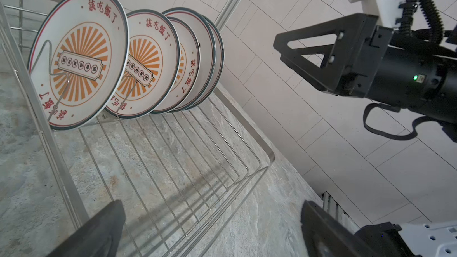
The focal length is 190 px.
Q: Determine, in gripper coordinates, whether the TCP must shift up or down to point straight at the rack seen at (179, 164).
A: down
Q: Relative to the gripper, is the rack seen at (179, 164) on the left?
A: yes
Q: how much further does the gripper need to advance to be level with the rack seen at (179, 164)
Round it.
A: about 21 cm
